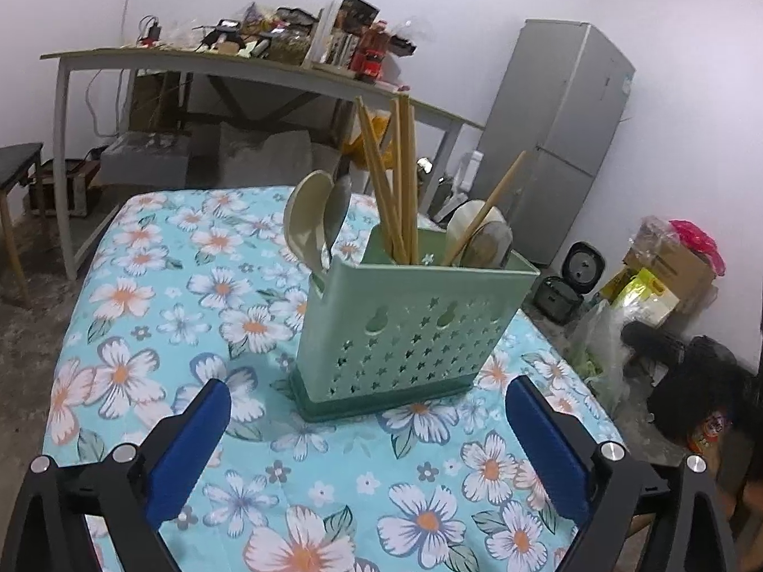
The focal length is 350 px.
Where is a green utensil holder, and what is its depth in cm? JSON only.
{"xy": [390, 336], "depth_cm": 23.1}
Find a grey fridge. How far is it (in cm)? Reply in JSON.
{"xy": [568, 80], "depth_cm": 142.9}
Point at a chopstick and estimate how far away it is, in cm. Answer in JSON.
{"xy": [508, 176], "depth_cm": 26.9}
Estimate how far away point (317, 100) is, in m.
1.57
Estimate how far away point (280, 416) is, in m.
0.24
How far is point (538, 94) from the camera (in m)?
1.66
